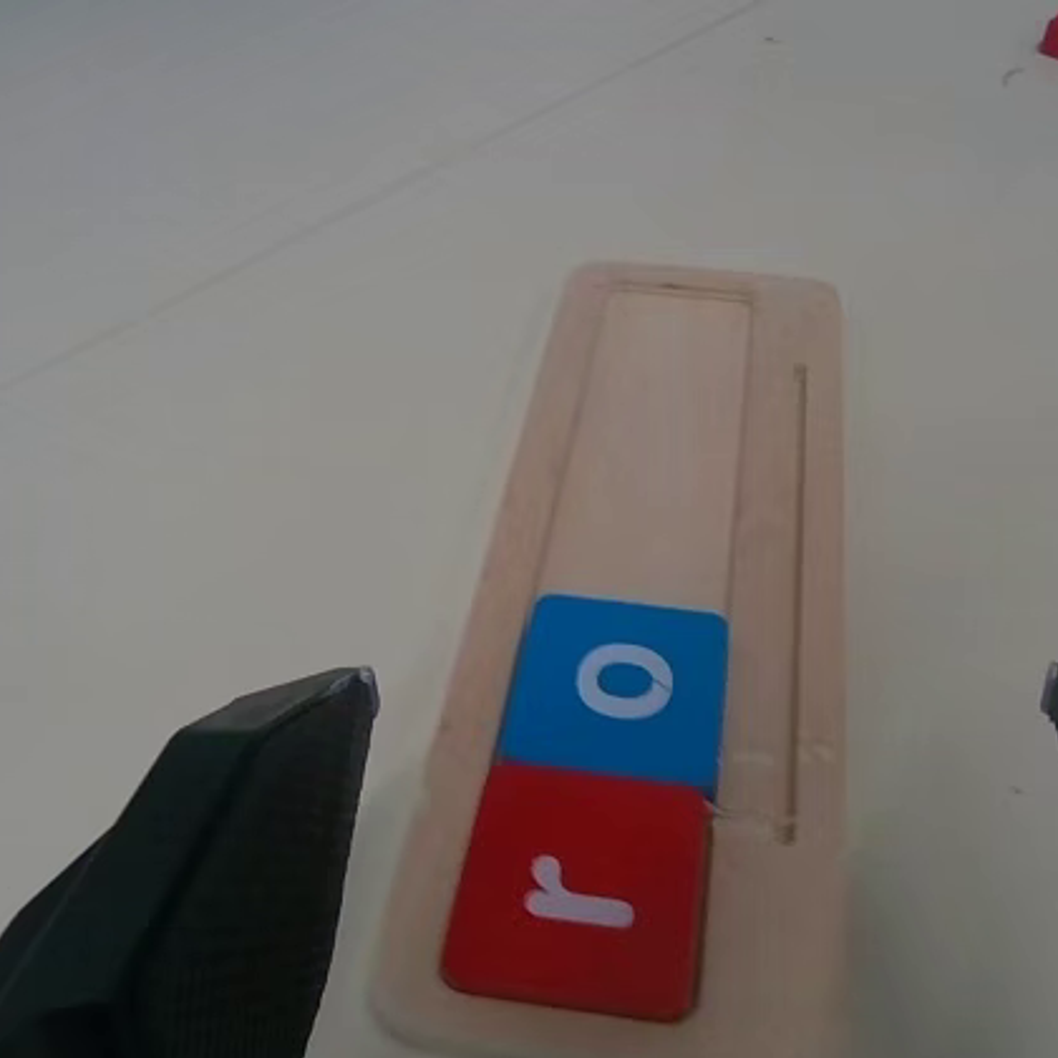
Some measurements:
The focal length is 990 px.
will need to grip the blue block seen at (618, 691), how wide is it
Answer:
about 3.0 cm
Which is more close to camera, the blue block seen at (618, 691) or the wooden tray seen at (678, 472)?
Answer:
the blue block
